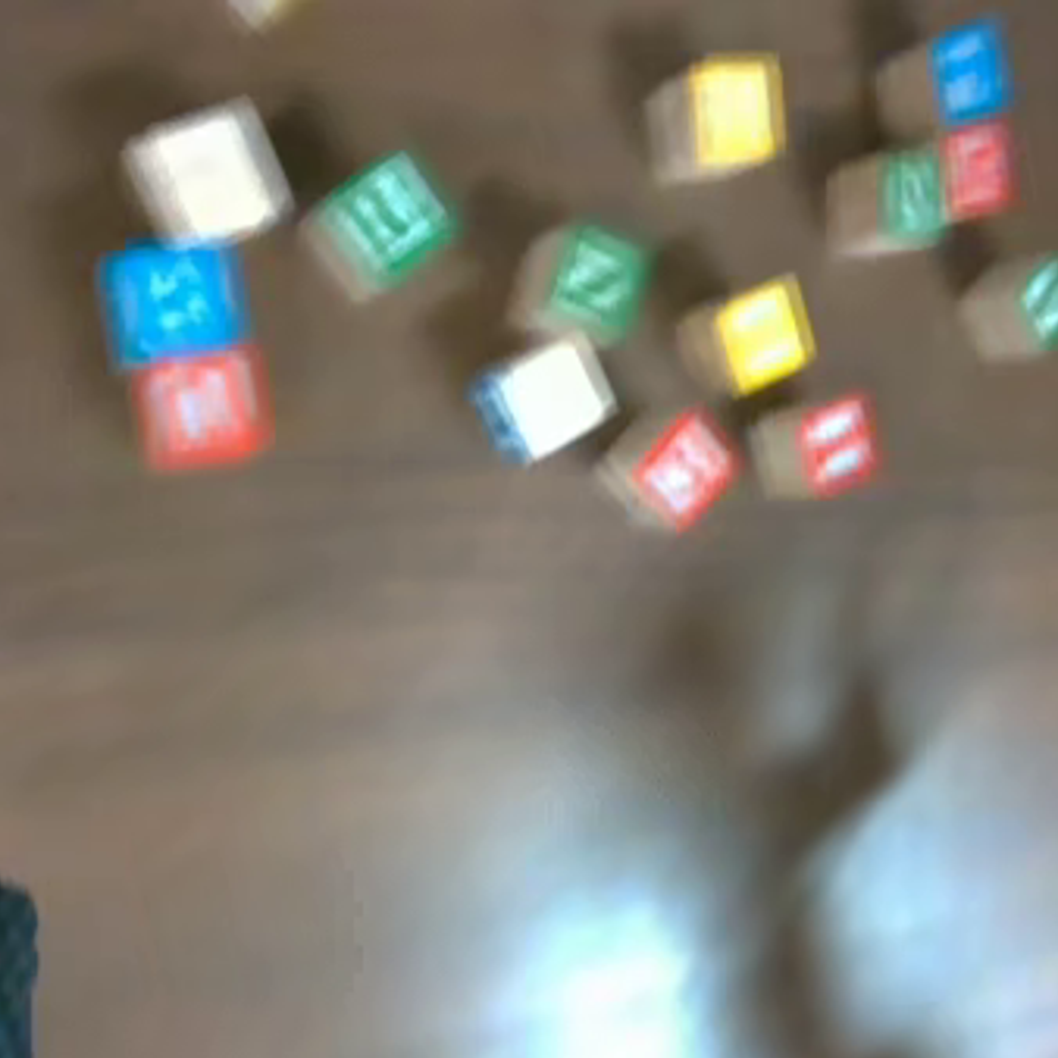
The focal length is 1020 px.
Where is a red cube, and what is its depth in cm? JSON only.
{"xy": [201, 411], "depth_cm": 29.5}
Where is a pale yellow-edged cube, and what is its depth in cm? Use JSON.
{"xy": [746, 333], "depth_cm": 36.3}
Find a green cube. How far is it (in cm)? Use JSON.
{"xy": [583, 277], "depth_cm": 33.6}
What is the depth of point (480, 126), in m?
0.35
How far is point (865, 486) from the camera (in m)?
0.43
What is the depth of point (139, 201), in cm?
31.0
